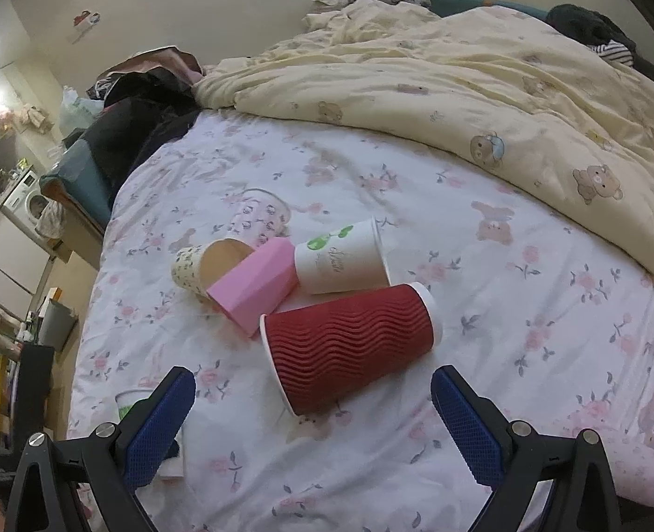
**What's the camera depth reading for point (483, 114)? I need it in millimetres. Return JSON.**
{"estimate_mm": 314}

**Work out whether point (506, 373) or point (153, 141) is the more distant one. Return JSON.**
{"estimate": "point (153, 141)"}

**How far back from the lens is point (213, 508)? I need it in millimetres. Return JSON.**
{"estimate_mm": 172}

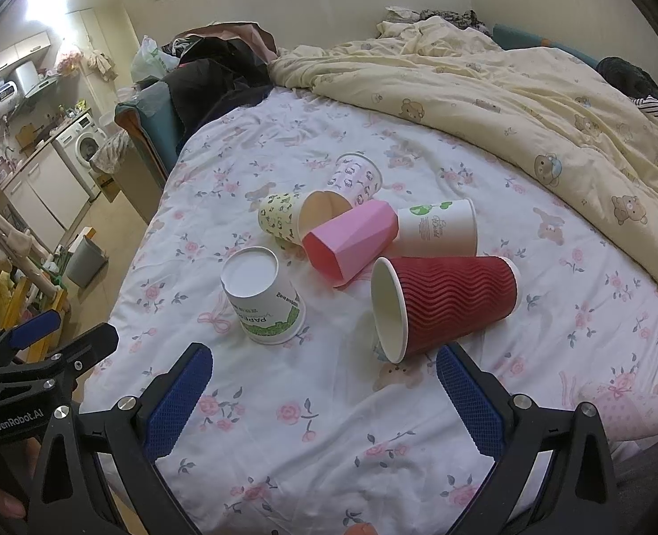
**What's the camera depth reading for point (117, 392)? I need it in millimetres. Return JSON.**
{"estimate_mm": 215}

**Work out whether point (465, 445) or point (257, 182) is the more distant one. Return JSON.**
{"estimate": "point (257, 182)"}

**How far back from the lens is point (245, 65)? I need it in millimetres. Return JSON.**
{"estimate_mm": 903}

